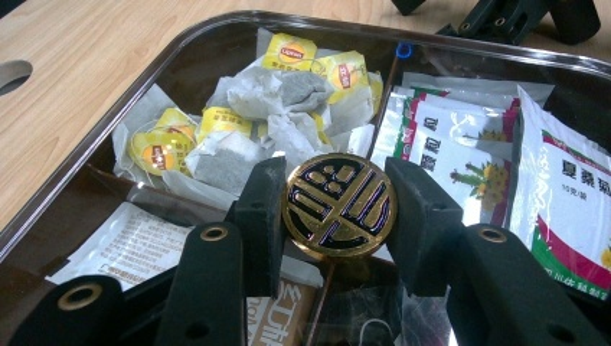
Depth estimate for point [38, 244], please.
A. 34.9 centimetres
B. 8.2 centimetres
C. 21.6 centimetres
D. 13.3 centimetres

D

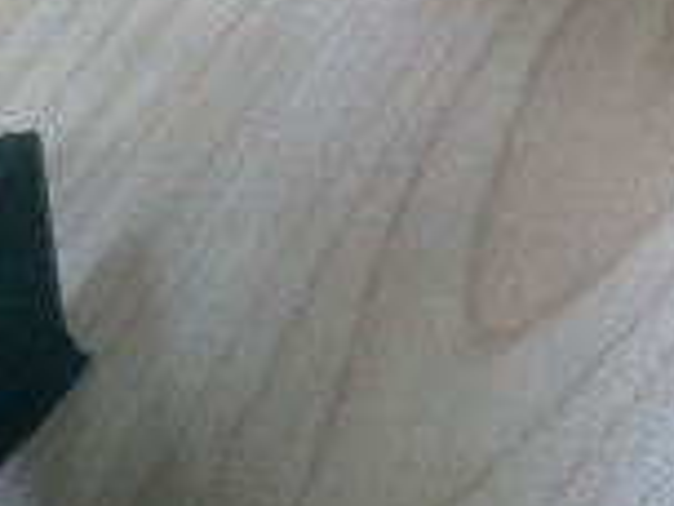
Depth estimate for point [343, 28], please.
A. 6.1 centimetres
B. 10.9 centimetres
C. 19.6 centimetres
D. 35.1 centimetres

B

